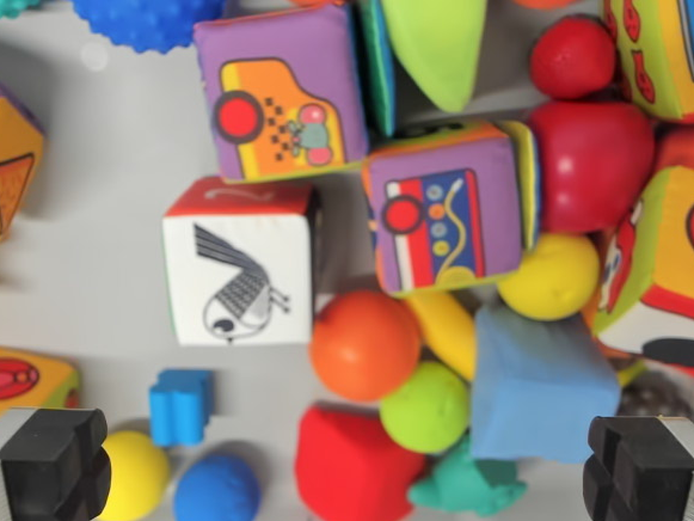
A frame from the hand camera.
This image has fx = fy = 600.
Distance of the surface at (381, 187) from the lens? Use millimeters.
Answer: 317 mm
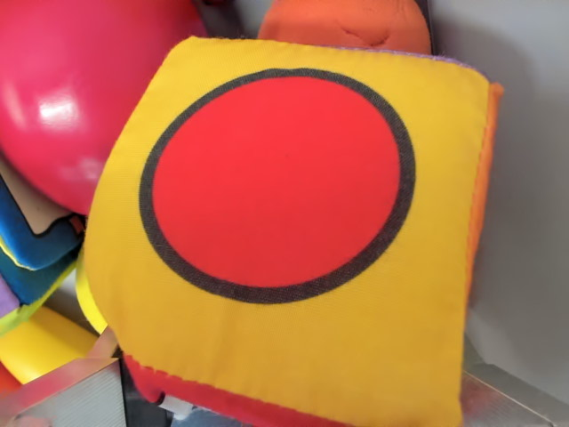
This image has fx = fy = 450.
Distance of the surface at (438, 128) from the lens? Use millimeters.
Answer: 77 mm
